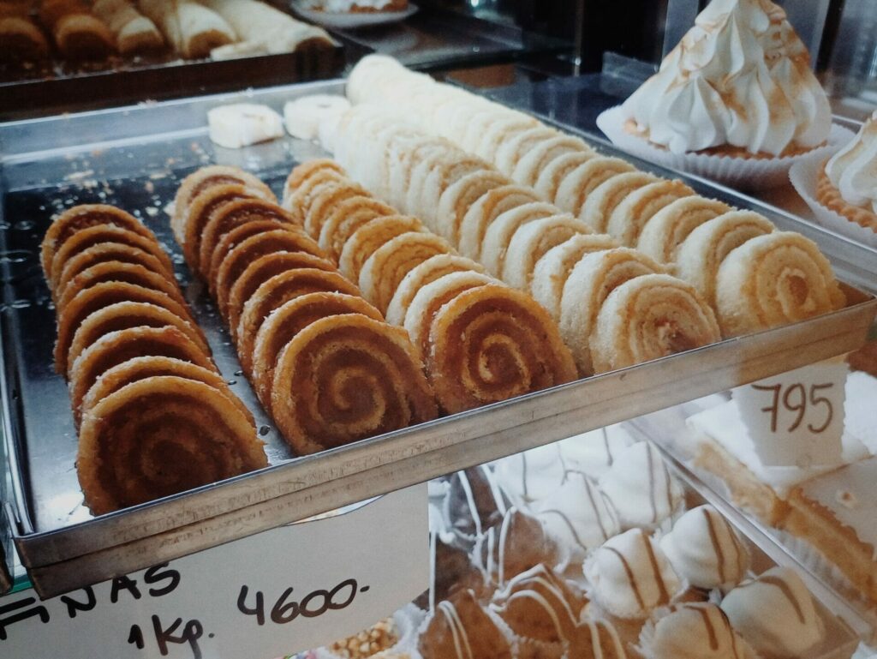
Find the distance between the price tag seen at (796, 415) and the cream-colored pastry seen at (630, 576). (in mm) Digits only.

91

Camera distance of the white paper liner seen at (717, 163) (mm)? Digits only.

539

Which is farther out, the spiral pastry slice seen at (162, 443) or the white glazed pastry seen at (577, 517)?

white glazed pastry

